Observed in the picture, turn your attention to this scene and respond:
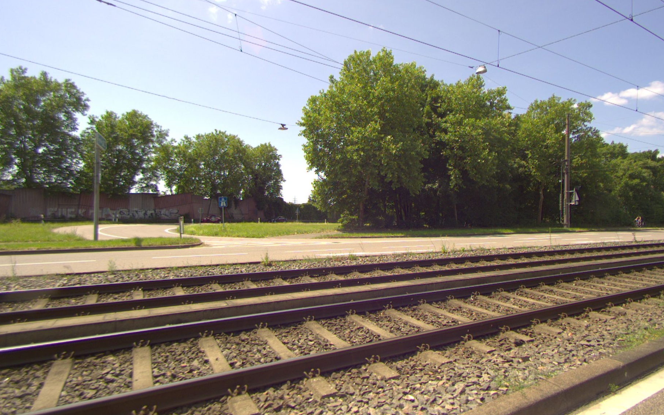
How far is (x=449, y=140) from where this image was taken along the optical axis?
3404cm

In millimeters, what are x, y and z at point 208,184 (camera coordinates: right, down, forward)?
(-23667, -4188, 68844)

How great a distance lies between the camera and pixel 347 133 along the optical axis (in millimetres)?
30986

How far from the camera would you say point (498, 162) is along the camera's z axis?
36971mm

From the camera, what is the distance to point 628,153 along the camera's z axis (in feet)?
176

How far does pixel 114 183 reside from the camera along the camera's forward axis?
55.4 meters

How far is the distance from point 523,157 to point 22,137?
66.6m

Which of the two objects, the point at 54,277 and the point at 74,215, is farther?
the point at 74,215

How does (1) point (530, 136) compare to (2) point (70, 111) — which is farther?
(2) point (70, 111)

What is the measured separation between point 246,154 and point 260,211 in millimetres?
12137

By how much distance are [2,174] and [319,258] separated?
180 feet

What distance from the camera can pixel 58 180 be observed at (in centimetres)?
4953

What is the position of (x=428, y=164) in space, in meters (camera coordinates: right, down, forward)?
(11.23, -4.84, 41.70)

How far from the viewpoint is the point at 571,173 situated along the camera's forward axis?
38.4 metres

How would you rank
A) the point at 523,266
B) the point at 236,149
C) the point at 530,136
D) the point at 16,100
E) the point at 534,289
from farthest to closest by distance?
the point at 236,149 > the point at 16,100 > the point at 530,136 > the point at 523,266 > the point at 534,289

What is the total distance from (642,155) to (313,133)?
56.6 m

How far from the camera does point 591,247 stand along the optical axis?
46.7 feet

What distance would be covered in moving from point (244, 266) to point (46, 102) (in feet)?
185

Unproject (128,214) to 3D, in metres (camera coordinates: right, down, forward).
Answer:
(-31.53, 1.05, 55.75)

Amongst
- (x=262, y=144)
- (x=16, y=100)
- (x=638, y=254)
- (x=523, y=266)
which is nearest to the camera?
(x=523, y=266)

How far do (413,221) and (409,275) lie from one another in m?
29.8

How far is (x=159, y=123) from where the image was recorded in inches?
2347

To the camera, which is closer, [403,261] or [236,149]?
[403,261]
